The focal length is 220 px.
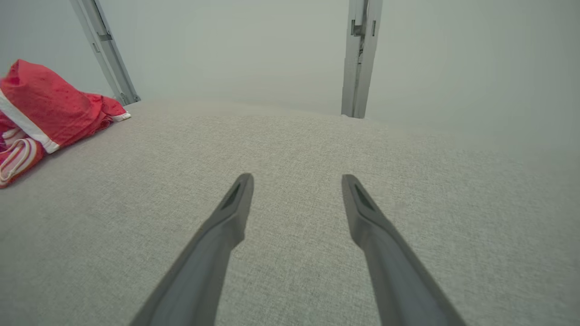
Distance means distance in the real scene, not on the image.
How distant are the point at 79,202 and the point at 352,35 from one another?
0.654m

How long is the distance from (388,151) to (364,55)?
16.20 inches

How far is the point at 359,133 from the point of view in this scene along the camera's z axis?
0.351 metres

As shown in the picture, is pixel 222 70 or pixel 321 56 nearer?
pixel 321 56

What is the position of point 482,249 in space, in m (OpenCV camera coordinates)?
(0.160, 0.074, 0.180)

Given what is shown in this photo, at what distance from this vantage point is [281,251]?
19.0 centimetres

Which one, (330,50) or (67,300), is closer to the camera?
(67,300)

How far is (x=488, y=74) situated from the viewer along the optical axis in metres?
0.518

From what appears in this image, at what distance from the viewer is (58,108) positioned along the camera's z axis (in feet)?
1.120

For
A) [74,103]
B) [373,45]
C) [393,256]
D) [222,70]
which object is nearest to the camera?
[393,256]

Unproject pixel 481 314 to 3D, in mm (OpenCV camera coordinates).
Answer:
(130, 104, 145)

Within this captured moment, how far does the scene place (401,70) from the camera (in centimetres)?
58.8

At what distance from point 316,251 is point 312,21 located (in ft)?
2.018

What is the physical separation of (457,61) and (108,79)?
4.126ft

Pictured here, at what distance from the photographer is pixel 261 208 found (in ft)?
0.752

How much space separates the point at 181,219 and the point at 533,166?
0.422 m

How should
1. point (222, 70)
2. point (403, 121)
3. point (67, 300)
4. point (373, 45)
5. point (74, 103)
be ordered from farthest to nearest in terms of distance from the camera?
point (222, 70)
point (403, 121)
point (373, 45)
point (74, 103)
point (67, 300)

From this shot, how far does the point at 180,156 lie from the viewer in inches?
12.43

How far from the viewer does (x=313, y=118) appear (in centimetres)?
41.3

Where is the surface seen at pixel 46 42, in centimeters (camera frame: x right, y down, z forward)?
(-88.4, -43.1, 76.4)

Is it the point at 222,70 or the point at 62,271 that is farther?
the point at 222,70

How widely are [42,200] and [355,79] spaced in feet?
2.264

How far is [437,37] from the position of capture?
520mm
